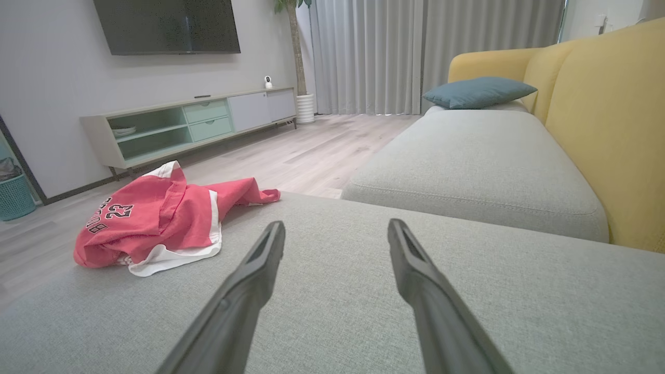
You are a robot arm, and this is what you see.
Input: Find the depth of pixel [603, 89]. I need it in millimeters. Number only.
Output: 622
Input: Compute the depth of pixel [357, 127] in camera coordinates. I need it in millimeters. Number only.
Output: 3026
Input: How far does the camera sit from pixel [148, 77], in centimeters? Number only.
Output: 203.4
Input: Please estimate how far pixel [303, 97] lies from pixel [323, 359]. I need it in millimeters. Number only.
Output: 3529
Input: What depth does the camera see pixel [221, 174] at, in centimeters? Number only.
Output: 190.1
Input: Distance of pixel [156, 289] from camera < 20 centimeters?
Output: no
